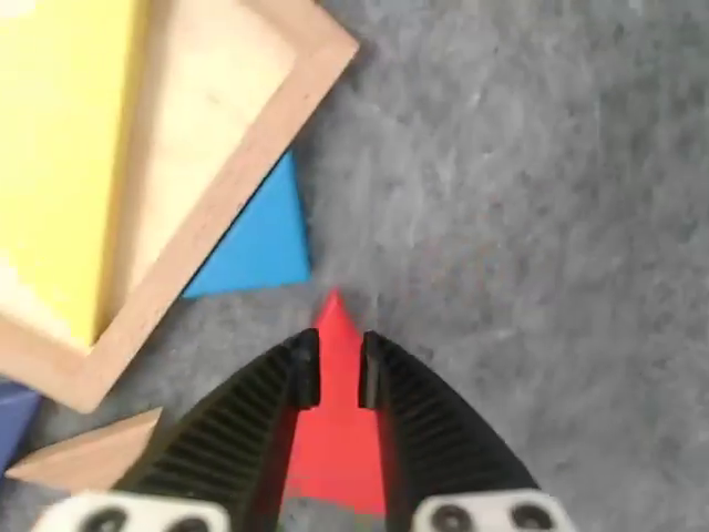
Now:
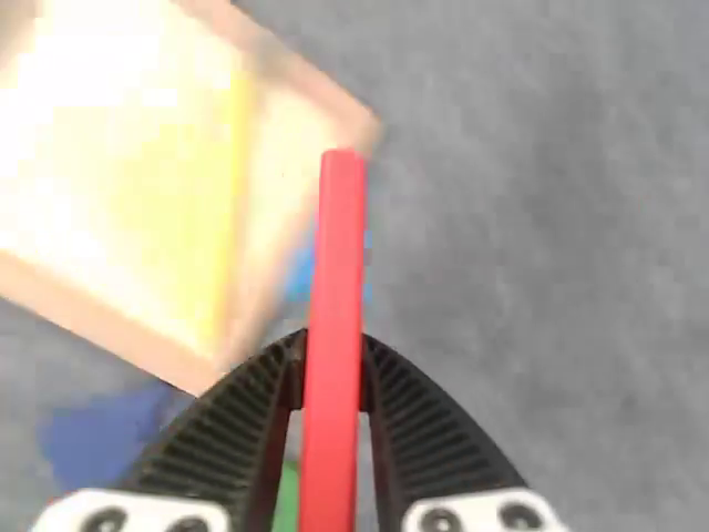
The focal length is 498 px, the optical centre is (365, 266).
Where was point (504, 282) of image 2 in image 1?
[523, 290]
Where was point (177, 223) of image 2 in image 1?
[38, 179]
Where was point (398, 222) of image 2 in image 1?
[375, 196]
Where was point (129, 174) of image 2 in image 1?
out of view
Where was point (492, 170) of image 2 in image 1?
[527, 127]
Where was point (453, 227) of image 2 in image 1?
[457, 210]
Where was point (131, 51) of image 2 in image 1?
out of view
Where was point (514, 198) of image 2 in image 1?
[555, 174]
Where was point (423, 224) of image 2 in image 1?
[413, 202]
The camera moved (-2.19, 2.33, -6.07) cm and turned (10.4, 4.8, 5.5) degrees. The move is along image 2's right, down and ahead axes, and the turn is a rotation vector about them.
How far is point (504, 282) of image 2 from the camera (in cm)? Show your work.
Same point in image 1: (523, 290)
Lens distortion: small
Corrected for the turn = (523, 290) rotated by (-10.4, -4.8, -5.5) degrees = (487, 367)
Disparity in y = 367 - 282 = 85 px
Pixels from centre = 367 - 266 = 101 px
Depth = (focal length * move down - pixels from centre * move ahead) / disparity = (498 * 2.33 - 101 * (-6.07)) / 85 = (1160.34 - (-613.07)) / 85 = 1773.41 / 85 = 20.9 cm
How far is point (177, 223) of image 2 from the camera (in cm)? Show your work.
Same point in image 1: (38, 179)
Lens distortion: small
Corrected for the turn = (38, 179) rotated by (-10.4, -4.8, -5.5) degrees = (-25, 303)
Disparity in x = -25 - 177 = -202 px
Pixels from centre = -25 - 365 = -390 px
Depth = (focal length * move right - pixels from centre * move ahead) / disparity = (498 * (-2.19) - (-390) * (-6.07)) / (-202) = (-1090.62 - 2367.3) / (-202) = -3457.92 / (-202) = 17.1 cm
